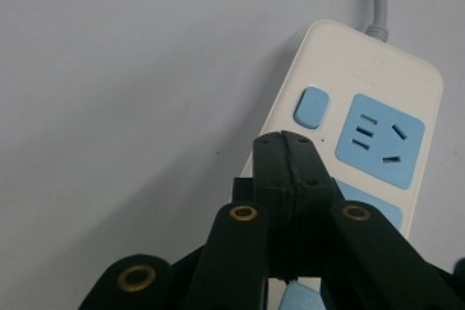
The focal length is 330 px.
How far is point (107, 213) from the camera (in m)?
0.147
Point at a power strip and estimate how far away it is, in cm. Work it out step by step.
Position in the image: (359, 94)
Endpoints: (281, 86), (427, 154)
Size in the image = √((427 - 281)² + (154 - 86)²) = 161 px
Physical size ≈ 7.0 cm
Distance = focal length × physical size / size in the image = 330 × 7.0 / 161 = 14.3 cm
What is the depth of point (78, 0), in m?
0.180
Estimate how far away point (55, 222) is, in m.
0.144
